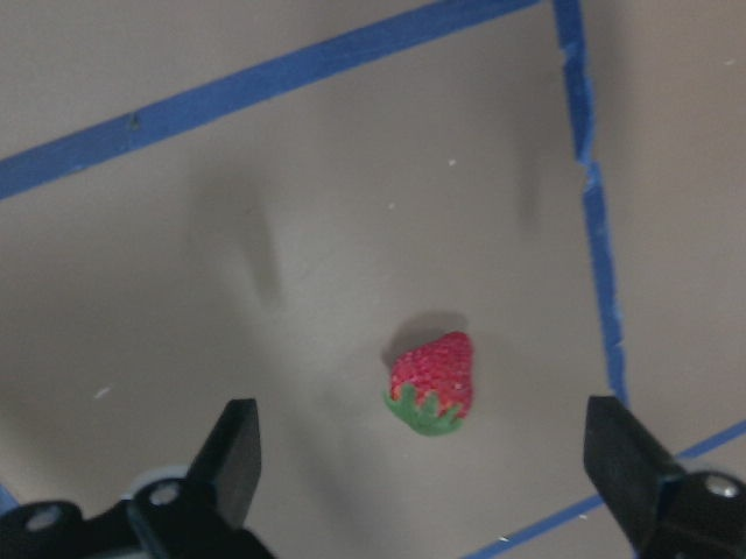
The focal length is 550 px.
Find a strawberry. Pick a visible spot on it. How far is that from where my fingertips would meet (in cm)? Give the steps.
Where the fingertips would meet: at (421, 409), depth ≈ 15.9 cm
Strawberry: at (428, 396), depth ≈ 20.2 cm
Ahead = object depth − fingertip depth = 20.2 − 15.9 = 4.3 cm
Right of the fingertips ≈ 0.6 cm
Down from the fingertips ≈ 0.6 cm
Straight-line distance = √(ahead² + right² + down²) = √(4.3² + 0.6² + 0.6²) = 4.4 cm
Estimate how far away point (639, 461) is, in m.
0.113
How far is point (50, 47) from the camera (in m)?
0.142
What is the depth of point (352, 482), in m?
0.229
